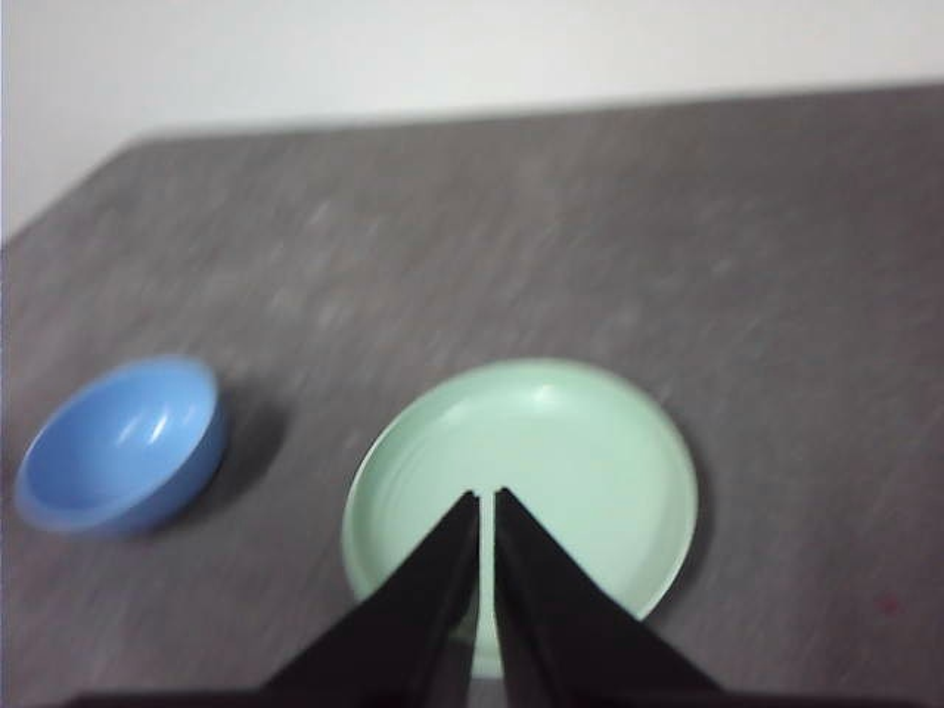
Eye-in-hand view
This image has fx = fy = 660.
the plate at x=555, y=431 left-right offset (centimeters; use signs: + is right) ... +4.6
tool tip to the plate at x=555, y=431 along axis (centimeters) ... 27.7
